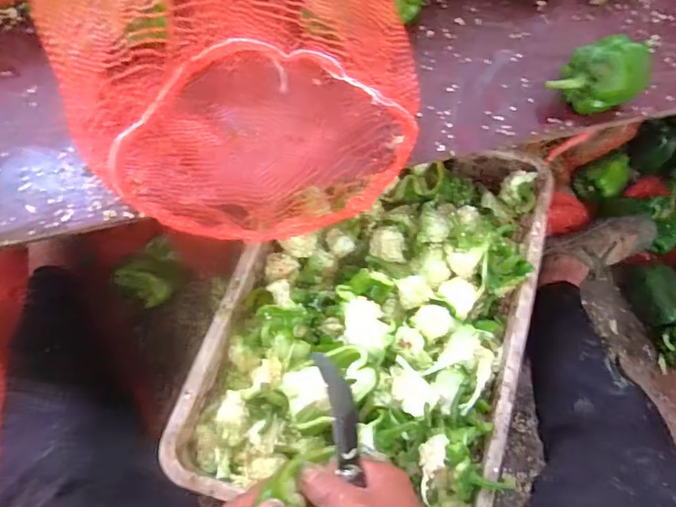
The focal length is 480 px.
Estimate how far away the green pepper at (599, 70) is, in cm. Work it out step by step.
Edges: (546, 86), (652, 45)
Actual size ≈ 13.8 cm
Apparent size = √((652 − 546)² + (86 − 45)²) = 114 px
Depth = focal length × actual size ÷ apparent size = 480 × 13.8 ÷ 114 = 58.1 cm
